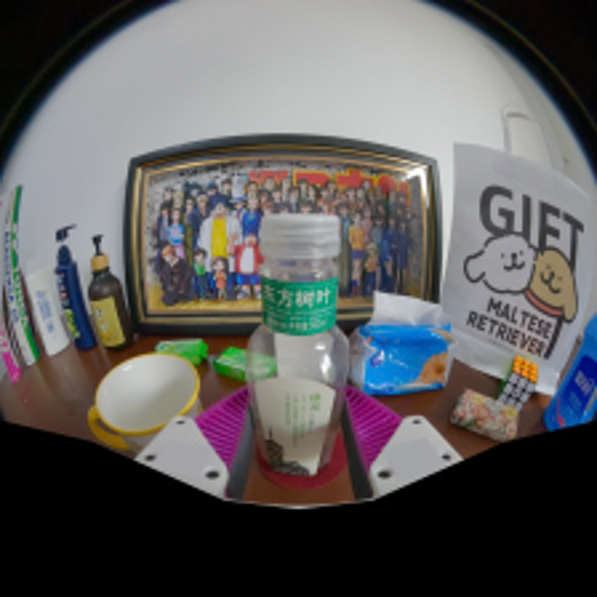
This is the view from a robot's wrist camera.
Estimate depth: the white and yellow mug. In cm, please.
Around 16.4 cm.
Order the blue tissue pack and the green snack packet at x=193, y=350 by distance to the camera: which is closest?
The blue tissue pack.
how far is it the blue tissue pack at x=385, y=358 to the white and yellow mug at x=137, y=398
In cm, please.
Around 27.0 cm.
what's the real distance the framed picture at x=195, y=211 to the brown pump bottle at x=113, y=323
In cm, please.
Around 23.9 cm.
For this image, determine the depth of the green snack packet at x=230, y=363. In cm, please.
Around 28.5 cm.
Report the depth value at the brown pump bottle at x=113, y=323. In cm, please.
Around 29.1 cm.
